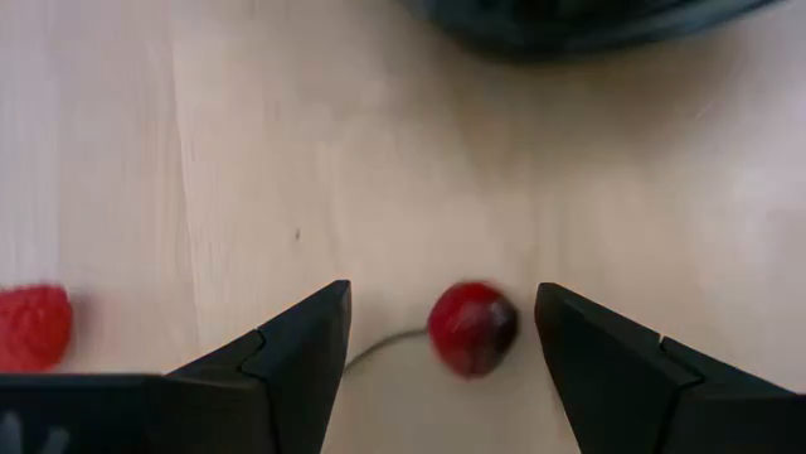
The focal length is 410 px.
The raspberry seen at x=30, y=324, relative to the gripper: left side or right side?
The answer is left.
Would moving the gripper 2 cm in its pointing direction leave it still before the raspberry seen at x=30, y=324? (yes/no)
No.
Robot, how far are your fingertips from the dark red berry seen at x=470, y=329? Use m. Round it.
That's about 0.01 m.
